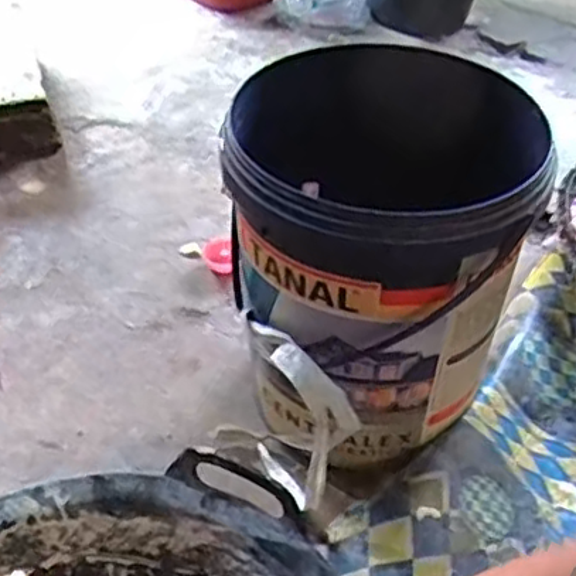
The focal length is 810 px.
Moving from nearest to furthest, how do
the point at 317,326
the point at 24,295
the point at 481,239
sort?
the point at 481,239 → the point at 317,326 → the point at 24,295

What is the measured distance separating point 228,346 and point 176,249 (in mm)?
194

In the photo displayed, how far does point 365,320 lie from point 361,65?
10.97 inches

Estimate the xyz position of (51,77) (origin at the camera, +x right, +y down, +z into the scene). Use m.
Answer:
(-0.430, -0.383, 1.534)

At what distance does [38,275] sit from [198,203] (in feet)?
0.899

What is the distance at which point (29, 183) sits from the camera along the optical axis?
4.305ft

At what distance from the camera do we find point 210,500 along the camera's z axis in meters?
0.669

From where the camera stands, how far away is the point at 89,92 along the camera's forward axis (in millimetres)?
1529

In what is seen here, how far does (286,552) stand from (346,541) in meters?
0.202

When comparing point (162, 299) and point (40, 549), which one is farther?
point (162, 299)

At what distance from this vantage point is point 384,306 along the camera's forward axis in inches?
28.08

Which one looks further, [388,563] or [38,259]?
[38,259]

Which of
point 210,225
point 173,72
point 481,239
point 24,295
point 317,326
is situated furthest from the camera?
point 173,72

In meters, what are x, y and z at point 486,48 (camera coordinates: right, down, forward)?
(0.407, -0.489, 1.673)

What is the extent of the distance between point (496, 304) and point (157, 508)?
1.223ft

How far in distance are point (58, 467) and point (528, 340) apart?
1.906 ft

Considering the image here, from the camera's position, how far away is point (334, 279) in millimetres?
707

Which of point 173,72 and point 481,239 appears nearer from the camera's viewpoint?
point 481,239

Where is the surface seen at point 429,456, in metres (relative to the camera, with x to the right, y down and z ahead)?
(0.155, 0.184, 0.872)

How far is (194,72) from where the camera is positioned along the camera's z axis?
159.1cm

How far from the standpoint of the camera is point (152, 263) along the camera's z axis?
117.5 cm

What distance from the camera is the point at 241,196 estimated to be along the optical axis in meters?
0.719

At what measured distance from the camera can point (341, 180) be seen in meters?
0.922
